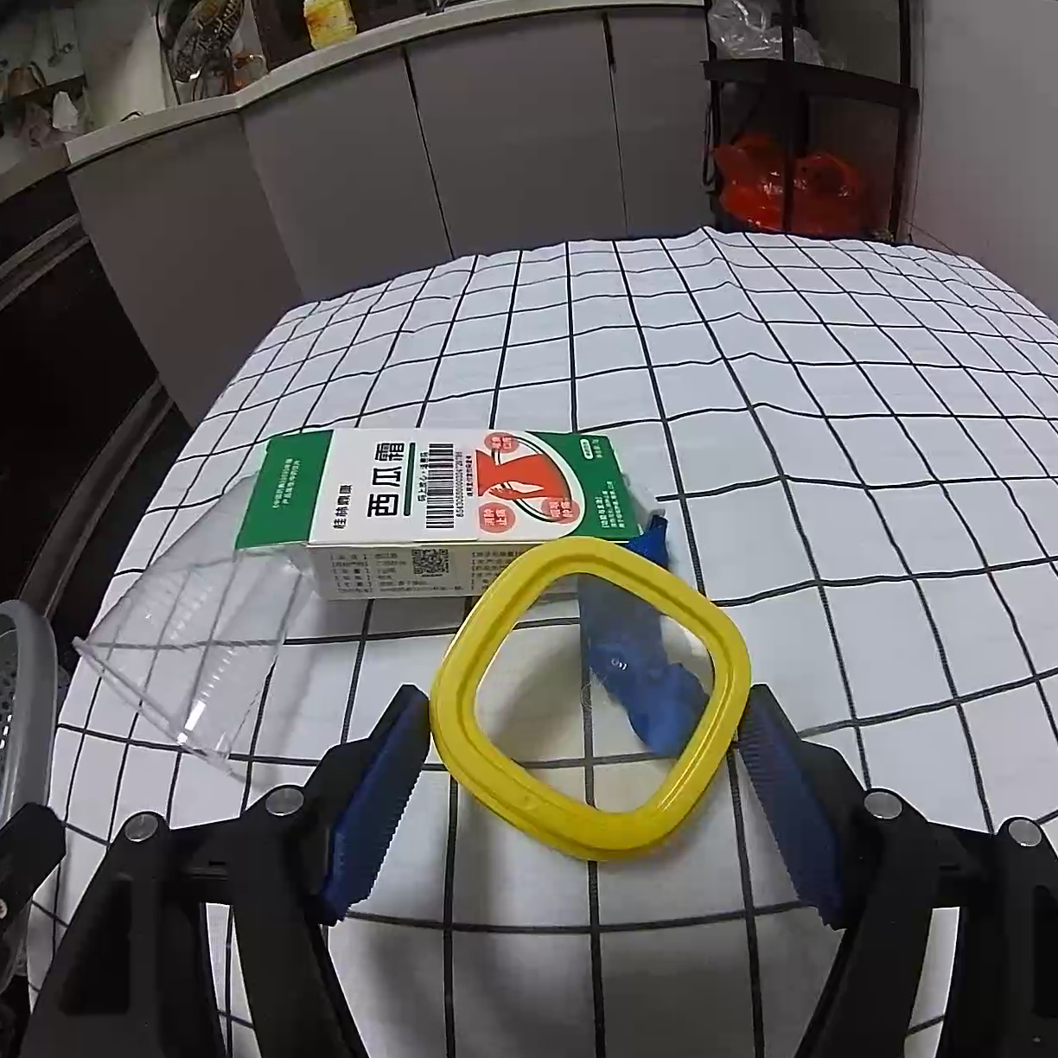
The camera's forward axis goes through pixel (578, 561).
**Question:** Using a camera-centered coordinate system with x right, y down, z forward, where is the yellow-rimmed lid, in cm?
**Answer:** (-0.4, 5.3, 10.4)

